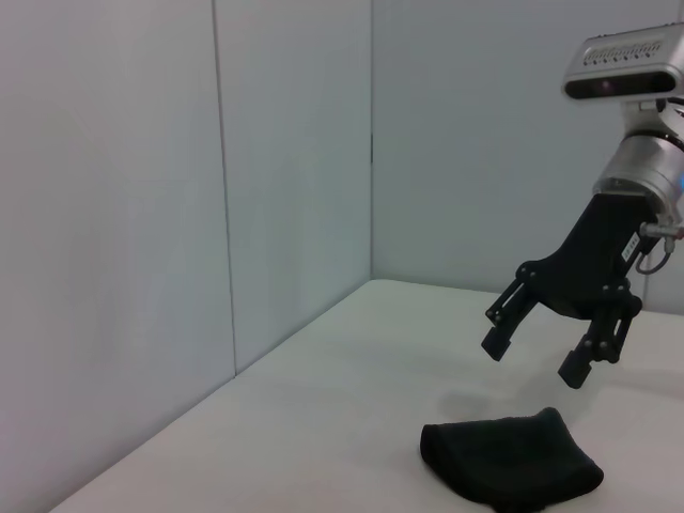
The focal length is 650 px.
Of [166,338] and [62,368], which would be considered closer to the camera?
[62,368]

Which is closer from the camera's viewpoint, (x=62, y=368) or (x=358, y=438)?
(x=62, y=368)

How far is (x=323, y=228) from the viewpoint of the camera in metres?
0.852

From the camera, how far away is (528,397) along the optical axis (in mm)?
653

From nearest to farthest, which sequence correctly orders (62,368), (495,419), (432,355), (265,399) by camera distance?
(62,368) → (495,419) → (265,399) → (432,355)

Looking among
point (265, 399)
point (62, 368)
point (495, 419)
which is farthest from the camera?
point (265, 399)

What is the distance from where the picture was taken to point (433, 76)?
2.977 ft

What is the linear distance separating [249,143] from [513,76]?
0.397m

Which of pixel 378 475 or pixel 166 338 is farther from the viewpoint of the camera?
pixel 166 338

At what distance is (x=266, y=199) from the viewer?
2.347 ft

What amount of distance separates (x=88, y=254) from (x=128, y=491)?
187 mm

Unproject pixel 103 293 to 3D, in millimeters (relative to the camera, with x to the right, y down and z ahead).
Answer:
(-184, 27, 518)

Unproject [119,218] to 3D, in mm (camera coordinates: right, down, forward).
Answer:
(-173, -33, 523)

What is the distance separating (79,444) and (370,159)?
1.957 ft

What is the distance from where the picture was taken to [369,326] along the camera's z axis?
2.739 ft

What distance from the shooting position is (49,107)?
454mm

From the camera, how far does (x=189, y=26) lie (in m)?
0.571

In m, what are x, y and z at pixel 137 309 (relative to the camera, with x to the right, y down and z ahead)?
(-0.168, 0.042, 0.555)

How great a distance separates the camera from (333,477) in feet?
1.731

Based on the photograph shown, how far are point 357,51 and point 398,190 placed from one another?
210mm

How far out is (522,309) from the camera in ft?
1.702

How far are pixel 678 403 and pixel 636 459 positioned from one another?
0.125 metres

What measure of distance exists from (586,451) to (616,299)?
0.163 meters
